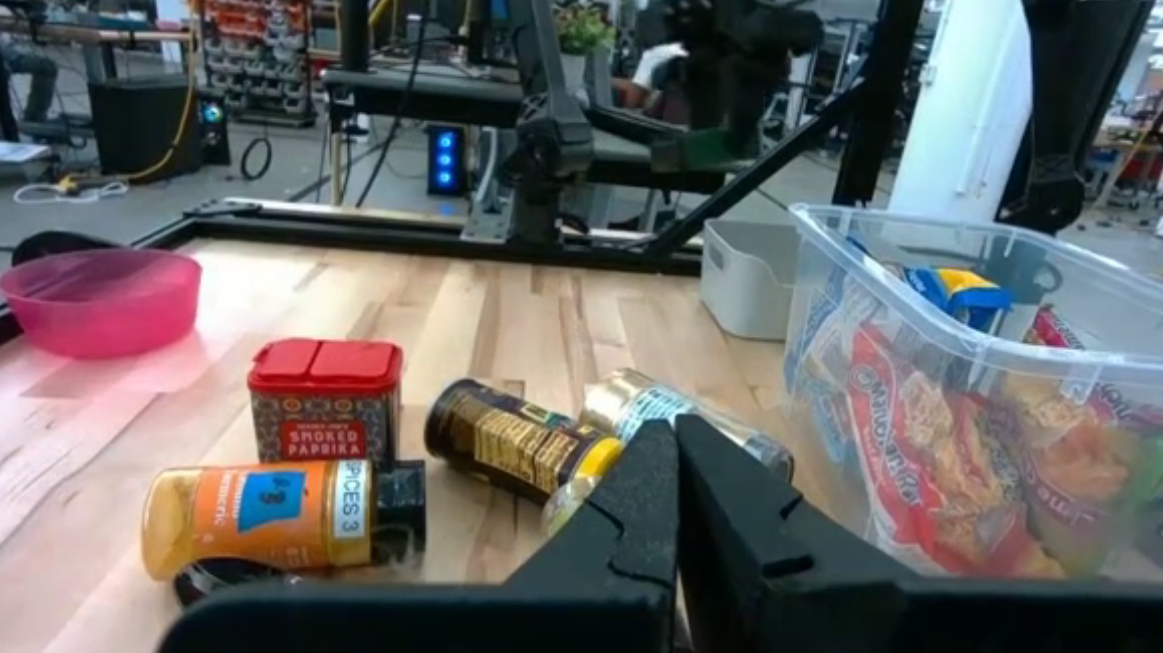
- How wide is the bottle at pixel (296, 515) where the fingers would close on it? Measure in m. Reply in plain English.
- The estimated width of the bottle at pixel (296, 515) is 0.044 meters.
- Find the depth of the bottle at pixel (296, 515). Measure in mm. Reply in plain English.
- The bottle at pixel (296, 515) has a depth from the camera of 272 millimeters.
